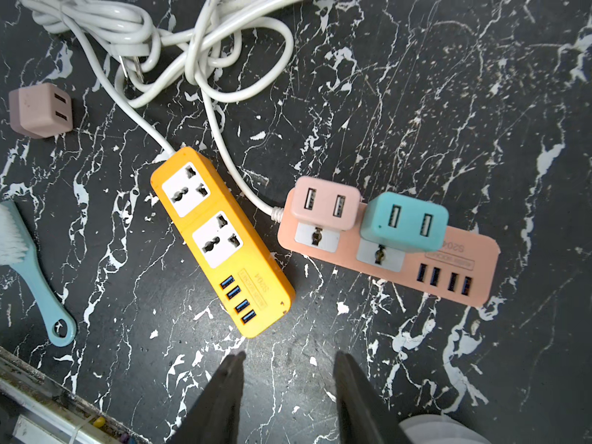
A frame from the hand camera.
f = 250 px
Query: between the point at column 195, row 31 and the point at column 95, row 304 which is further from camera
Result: The point at column 95, row 304, by depth.
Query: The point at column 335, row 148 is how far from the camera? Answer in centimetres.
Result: 23.2 centimeters from the camera.
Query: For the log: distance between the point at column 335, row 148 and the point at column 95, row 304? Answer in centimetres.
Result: Roughly 27.9 centimeters in a straight line.
